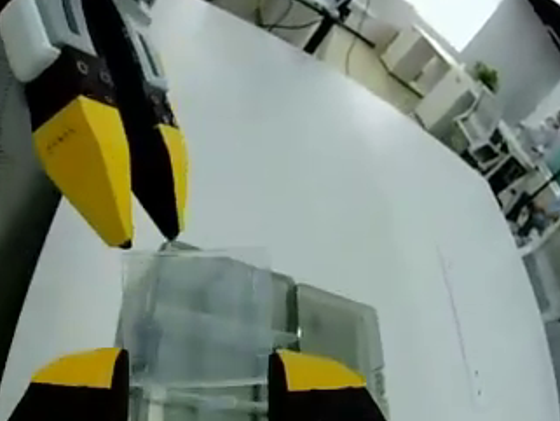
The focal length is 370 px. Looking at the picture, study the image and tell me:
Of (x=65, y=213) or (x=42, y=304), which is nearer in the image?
(x=42, y=304)

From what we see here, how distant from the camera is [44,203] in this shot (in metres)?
0.26

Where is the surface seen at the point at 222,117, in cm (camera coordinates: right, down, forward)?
(-7.2, -11.8, 45.7)

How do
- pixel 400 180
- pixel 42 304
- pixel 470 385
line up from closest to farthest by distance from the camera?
pixel 42 304
pixel 470 385
pixel 400 180

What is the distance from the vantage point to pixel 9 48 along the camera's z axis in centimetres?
8.2

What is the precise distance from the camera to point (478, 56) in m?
4.70

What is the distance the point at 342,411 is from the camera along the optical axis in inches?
2.95

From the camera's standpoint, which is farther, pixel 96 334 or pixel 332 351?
pixel 332 351

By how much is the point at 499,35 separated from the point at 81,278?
6.13m

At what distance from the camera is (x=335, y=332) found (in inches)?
12.74

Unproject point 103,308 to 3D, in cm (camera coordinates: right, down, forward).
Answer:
(-12.4, 7.3, 23.8)

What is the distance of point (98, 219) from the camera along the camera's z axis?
0.10 m

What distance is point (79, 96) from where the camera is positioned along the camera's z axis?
0.09 m

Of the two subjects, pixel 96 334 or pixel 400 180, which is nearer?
pixel 96 334

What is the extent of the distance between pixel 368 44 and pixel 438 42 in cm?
108.2

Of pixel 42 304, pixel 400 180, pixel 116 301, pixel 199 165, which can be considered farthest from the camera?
pixel 400 180

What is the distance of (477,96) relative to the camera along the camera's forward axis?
10.551 feet

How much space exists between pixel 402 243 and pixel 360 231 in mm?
97

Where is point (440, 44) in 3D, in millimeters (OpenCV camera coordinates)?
(2449, -2295, 4634)

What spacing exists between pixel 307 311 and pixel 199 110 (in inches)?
10.76

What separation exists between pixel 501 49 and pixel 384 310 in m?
5.93

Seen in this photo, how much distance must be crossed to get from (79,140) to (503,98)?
6.47 meters

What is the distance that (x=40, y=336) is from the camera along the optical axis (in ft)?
0.65
